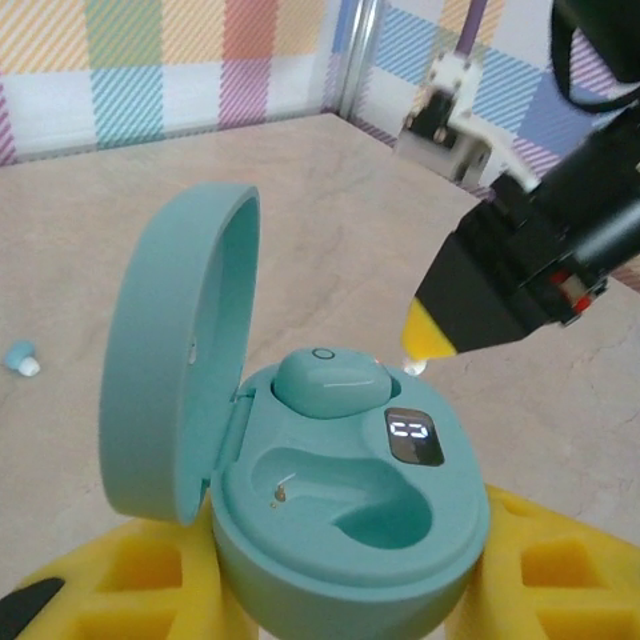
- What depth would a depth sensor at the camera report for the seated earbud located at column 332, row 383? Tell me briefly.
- 8.8 centimetres from the camera.
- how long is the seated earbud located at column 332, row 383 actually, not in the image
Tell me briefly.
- 2.1 centimetres or so.
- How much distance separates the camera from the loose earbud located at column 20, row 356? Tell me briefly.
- 34.1 centimetres from the camera.
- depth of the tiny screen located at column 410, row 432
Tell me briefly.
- Close to 8.5 centimetres.
